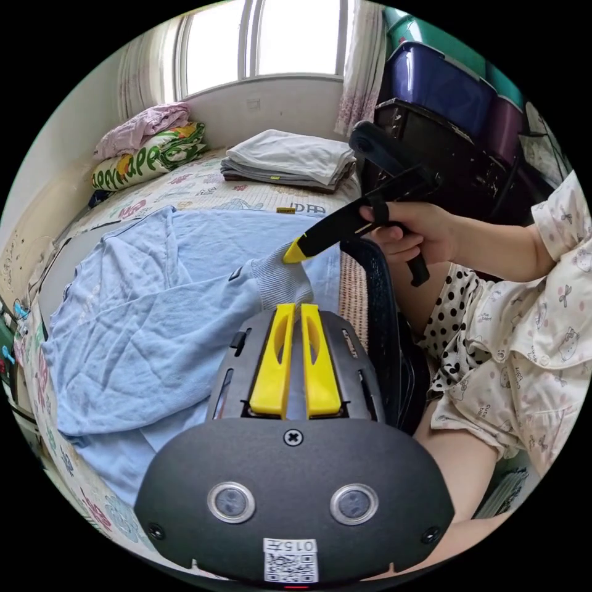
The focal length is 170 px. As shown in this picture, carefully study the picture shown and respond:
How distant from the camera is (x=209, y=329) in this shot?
28.9 centimetres

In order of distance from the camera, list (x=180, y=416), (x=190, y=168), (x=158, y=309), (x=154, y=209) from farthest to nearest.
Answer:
1. (x=190, y=168)
2. (x=154, y=209)
3. (x=158, y=309)
4. (x=180, y=416)

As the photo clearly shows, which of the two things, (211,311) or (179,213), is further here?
(179,213)

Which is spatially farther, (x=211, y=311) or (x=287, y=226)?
(x=287, y=226)

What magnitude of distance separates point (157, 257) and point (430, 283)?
840 mm

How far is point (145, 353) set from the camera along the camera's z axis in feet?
0.851

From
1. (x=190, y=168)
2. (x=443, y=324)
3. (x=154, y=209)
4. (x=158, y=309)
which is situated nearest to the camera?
(x=158, y=309)

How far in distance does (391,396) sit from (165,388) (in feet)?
1.351

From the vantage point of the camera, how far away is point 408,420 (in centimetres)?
47.0

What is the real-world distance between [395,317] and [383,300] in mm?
57

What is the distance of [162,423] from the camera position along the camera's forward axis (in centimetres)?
19.5

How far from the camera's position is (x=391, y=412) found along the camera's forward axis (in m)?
0.254

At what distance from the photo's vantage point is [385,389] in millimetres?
281

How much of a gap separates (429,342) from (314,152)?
3.287 ft

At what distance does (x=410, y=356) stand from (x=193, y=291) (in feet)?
2.574

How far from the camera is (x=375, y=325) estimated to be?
0.363m

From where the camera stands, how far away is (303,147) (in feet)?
2.272

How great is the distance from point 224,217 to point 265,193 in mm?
277

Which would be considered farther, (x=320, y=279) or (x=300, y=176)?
(x=300, y=176)

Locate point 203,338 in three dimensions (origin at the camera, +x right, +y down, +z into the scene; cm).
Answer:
(-17.1, 6.6, 28.7)

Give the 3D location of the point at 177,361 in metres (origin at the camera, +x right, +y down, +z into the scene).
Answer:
(-0.218, 0.108, 0.260)

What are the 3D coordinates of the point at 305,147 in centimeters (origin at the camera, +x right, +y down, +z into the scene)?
(4.0, -80.4, 69.1)

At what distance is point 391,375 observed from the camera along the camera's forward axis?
295 mm
